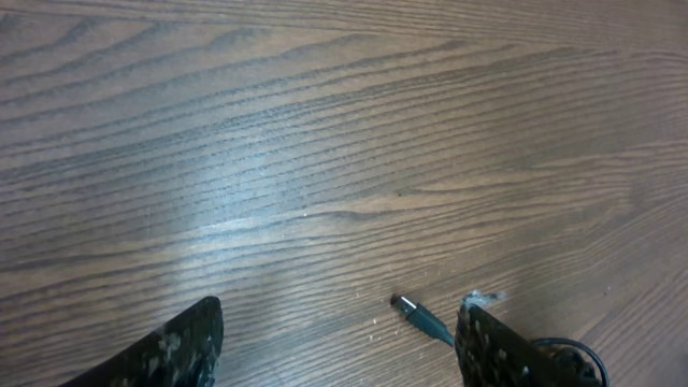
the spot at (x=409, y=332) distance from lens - 25 centimetres.
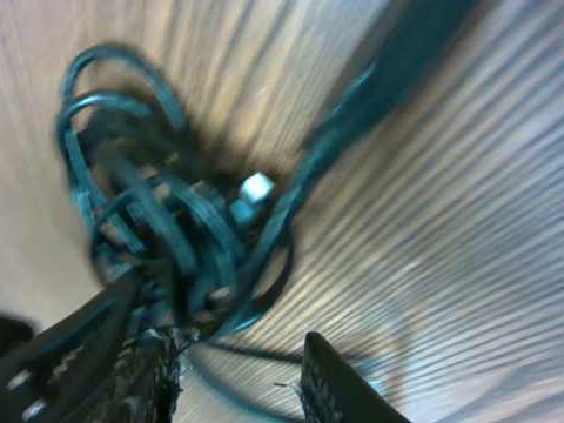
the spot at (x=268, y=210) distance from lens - 14 centimetres.
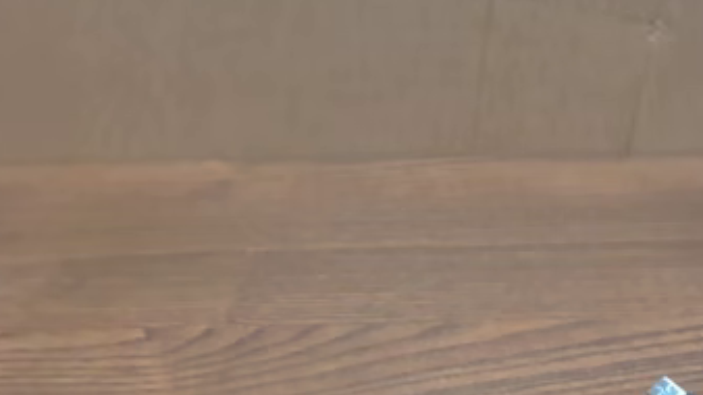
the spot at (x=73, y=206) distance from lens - 53 centimetres.
